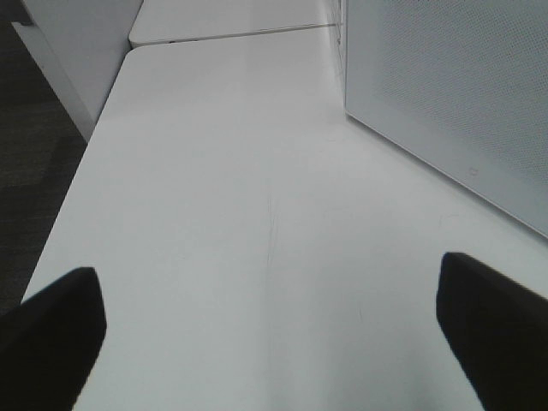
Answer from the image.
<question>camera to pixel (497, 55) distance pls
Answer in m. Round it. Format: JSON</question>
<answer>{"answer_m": 0.33}</answer>
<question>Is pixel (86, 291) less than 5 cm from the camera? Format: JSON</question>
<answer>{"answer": false}</answer>
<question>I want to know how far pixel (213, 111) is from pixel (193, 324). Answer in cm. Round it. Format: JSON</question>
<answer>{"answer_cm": 31}</answer>
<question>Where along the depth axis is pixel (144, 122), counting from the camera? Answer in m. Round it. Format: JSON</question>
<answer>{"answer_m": 0.60}</answer>
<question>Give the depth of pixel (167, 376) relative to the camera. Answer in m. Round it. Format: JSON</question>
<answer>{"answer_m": 0.36}</answer>
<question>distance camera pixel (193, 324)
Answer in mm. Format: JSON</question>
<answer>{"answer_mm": 391}</answer>
